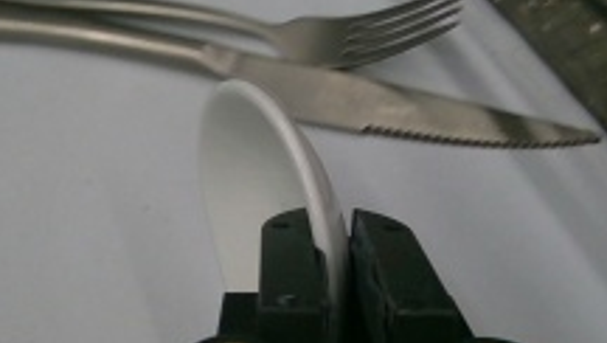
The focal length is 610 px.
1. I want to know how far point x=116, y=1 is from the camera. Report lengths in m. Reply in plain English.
In this image, the depth of point x=116, y=1 is roughly 0.222 meters.
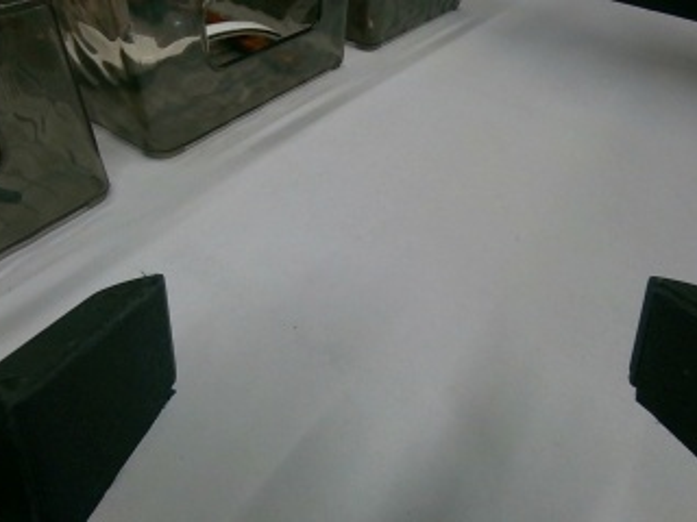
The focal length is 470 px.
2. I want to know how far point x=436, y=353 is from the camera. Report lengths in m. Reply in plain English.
In this image, the depth of point x=436, y=353 is roughly 0.160 meters.
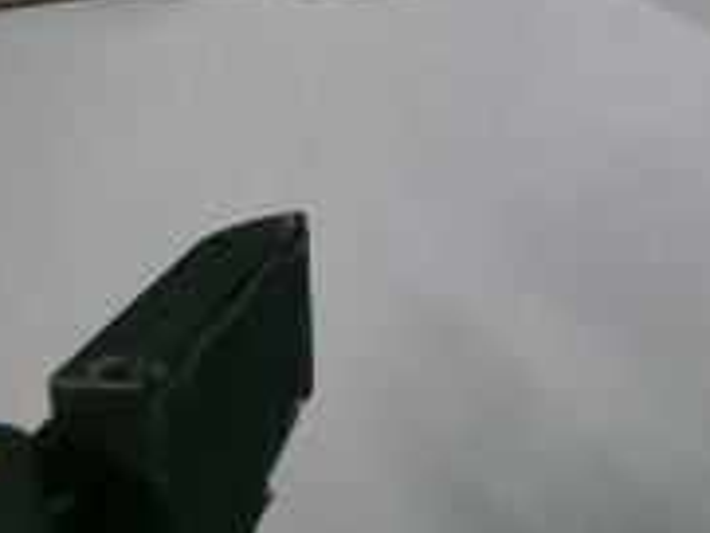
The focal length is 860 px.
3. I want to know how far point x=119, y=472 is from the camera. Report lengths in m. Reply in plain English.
In this image, the depth of point x=119, y=472 is roughly 0.068 meters.
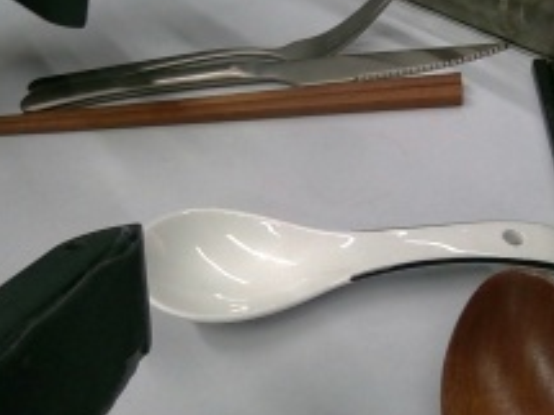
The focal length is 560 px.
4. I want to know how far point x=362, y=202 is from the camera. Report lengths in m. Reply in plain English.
In this image, the depth of point x=362, y=202 is roughly 0.198 meters.
